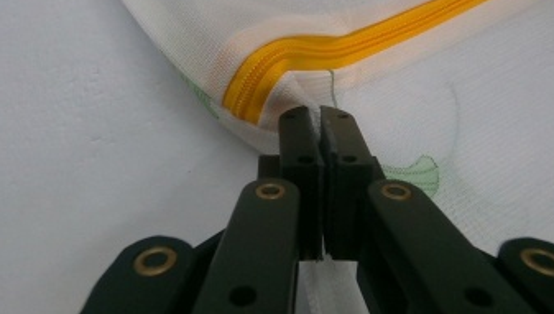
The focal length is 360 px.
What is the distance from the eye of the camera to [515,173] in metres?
0.122

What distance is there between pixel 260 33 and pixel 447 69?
0.237 ft

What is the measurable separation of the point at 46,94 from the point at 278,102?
8.6 cm

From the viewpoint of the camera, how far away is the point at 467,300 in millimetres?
50

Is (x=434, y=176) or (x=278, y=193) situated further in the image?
(x=434, y=176)

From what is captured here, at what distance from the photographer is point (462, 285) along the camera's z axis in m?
0.051

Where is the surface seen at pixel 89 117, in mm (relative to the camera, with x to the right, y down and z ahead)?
(-65, -14, 126)

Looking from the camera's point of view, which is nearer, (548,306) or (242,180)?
(548,306)

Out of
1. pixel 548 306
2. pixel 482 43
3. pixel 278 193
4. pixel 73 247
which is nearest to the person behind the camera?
pixel 548 306

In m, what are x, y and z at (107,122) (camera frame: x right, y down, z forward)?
(-0.059, -0.012, 0.125)

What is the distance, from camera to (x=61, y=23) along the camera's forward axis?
141mm

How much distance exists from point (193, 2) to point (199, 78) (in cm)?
3.5

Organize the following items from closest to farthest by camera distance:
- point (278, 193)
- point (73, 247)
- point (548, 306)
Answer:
point (548, 306) < point (278, 193) < point (73, 247)

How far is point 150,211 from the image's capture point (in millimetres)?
114

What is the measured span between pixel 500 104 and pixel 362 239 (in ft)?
0.305

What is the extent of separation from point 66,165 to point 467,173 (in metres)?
0.137

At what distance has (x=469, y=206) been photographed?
4.68 inches

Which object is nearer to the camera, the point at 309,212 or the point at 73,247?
the point at 309,212

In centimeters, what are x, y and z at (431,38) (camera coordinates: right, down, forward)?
(5.9, -4.5, 13.3)

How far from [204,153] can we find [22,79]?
7.6 centimetres

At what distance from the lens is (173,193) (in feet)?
0.381

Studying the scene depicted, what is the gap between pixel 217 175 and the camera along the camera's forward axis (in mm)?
118

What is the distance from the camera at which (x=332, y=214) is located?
8.1 cm
